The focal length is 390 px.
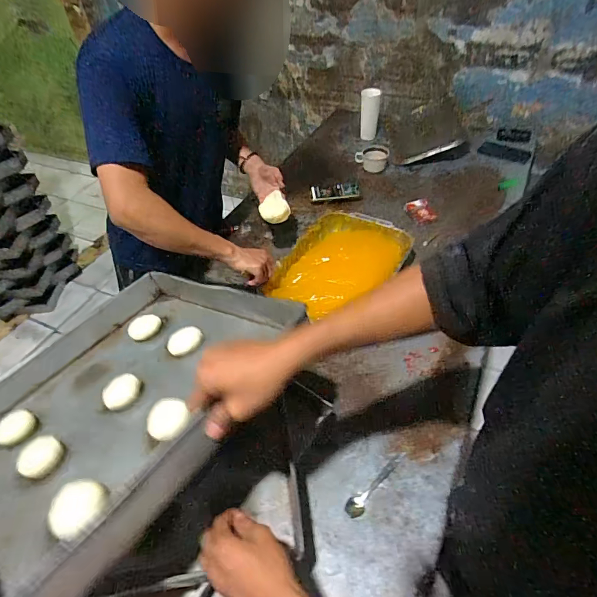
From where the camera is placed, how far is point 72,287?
2.211 m

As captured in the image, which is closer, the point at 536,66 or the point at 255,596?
the point at 255,596

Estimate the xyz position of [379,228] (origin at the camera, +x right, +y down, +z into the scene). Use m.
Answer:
(0.219, -0.190, 1.058)

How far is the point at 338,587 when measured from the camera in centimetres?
57.8

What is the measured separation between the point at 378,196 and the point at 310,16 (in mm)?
856

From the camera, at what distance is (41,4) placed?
2.109m

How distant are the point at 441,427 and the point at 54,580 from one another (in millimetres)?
625

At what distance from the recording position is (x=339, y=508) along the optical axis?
0.651 metres

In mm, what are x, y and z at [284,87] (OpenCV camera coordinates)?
(-63, -982, 1826)

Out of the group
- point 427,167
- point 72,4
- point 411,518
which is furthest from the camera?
point 72,4

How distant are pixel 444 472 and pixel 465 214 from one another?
0.922m

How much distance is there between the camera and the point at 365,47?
1.589 meters

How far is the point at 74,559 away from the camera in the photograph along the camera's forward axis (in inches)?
14.33

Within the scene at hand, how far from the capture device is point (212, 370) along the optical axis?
41.3 cm

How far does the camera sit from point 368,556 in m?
0.601

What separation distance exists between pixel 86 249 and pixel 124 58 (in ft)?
6.212

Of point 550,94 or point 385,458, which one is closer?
point 385,458

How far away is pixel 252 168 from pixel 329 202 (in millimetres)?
294

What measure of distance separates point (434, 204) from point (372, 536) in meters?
1.063

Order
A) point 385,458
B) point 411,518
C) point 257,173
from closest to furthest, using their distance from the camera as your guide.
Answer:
point 411,518 → point 385,458 → point 257,173

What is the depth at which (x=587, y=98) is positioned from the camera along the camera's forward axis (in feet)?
4.357

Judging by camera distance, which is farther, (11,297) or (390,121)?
(11,297)

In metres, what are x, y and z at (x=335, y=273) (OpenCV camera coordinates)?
(0.089, -0.060, 0.936)
